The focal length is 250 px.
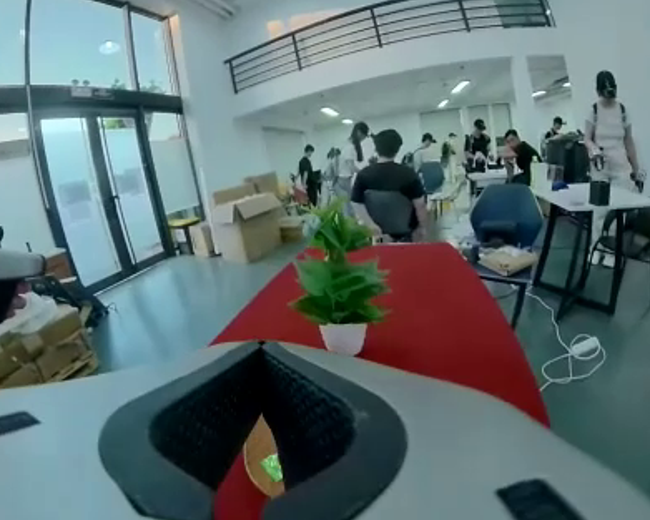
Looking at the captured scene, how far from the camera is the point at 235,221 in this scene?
9.051 feet

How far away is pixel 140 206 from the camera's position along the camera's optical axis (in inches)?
115.36

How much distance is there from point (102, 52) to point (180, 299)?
3.56m

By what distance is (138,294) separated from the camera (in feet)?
7.94

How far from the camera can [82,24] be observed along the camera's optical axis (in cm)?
139.8

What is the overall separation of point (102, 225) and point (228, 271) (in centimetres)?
181.9

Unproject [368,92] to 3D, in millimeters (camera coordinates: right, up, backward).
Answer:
(912, 2986, -4029)

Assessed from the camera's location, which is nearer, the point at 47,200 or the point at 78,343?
the point at 78,343

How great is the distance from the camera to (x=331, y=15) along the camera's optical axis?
3.05 metres

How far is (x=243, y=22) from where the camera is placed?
10.775 ft

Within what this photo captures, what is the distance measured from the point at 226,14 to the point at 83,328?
5.49 metres

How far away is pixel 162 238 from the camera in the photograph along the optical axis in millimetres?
3322

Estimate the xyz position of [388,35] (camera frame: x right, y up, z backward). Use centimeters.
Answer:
(119.2, 342.0, -309.0)

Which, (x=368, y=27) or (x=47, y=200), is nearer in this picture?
(x=47, y=200)

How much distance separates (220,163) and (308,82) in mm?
2093

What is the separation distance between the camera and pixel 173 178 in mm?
3398

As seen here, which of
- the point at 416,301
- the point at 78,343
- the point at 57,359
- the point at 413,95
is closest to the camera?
the point at 416,301

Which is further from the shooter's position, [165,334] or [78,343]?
[165,334]

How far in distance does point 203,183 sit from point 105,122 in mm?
1745

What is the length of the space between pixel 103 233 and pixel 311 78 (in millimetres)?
4044

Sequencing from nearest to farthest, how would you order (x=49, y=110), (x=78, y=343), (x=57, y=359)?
(x=57, y=359)
(x=78, y=343)
(x=49, y=110)

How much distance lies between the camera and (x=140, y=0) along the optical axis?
187.5 centimetres

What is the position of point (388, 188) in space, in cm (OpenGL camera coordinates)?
(50.1, 53.8, -192.0)
